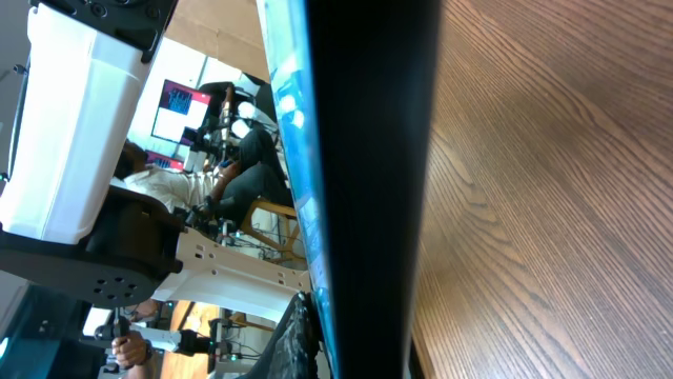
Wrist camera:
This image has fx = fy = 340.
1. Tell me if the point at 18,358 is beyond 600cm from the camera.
No.
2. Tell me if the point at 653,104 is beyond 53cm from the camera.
No.
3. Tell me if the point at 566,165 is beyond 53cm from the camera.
No.
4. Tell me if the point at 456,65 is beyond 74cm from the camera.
No.
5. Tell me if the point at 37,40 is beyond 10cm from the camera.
Yes.
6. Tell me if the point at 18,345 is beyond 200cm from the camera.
Yes.
